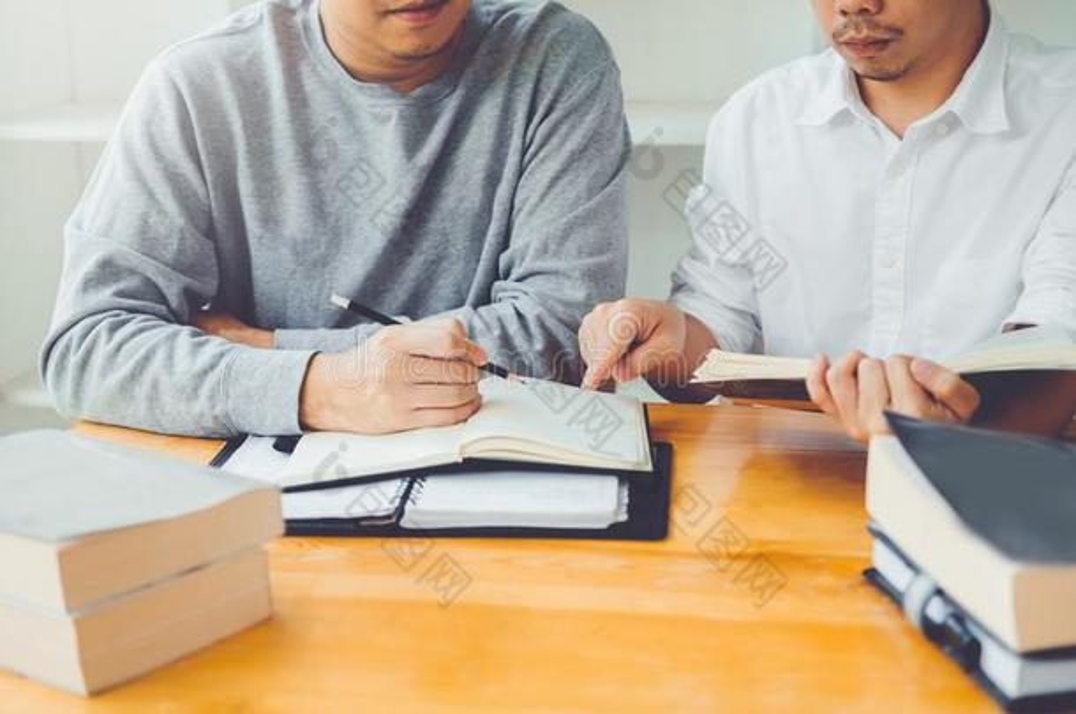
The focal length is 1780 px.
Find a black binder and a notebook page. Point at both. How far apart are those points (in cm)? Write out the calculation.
Black binder: pixel (630, 529), depth ≈ 132.3 cm
Notebook page: pixel (515, 501), depth ≈ 134.4 cm
Gap across the image ≈ 8.8 cm
Depth gap = 134.4 − 132.3 = 2.1 cm
Distance = √(gap across the image² + depth gap²) = √(8.8² + 2.1²) = 9.0 cm
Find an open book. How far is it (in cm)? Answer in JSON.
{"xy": [491, 436], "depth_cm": 138.4}
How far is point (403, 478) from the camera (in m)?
1.39
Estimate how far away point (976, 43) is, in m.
1.79
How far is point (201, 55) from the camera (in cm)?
178.9
